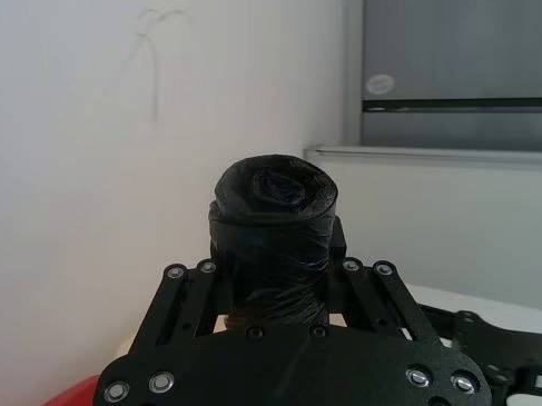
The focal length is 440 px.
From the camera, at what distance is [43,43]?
373 millimetres

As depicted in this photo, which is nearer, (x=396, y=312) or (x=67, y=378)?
(x=396, y=312)

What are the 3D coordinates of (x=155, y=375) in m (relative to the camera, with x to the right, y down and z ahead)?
(-0.028, 0.042, 0.106)

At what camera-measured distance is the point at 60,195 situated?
0.42 metres

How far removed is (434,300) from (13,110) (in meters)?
0.75

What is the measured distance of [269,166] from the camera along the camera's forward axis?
164 mm

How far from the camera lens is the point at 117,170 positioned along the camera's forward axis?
1.565ft

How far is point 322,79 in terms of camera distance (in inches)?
38.12

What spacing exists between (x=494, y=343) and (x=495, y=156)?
22.56 inches

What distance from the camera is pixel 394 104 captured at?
3.582ft

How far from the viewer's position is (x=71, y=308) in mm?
460

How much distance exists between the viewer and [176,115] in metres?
0.54

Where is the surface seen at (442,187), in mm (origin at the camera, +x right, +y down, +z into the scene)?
(335, -31, 861)

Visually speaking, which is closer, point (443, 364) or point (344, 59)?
point (443, 364)

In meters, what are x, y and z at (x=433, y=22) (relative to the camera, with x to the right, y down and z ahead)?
(0.378, -0.419, 1.012)

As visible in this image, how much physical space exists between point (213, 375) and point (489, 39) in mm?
1082

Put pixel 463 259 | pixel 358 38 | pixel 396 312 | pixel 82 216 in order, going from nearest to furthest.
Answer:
pixel 396 312 < pixel 82 216 < pixel 463 259 < pixel 358 38

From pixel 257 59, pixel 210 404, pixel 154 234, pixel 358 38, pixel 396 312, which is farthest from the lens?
pixel 358 38

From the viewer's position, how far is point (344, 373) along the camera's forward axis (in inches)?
4.05

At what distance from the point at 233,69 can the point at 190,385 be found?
1.936 feet

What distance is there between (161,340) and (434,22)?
1075 mm

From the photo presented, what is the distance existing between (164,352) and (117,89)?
0.40 metres

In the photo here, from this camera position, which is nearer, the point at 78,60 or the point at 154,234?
the point at 78,60
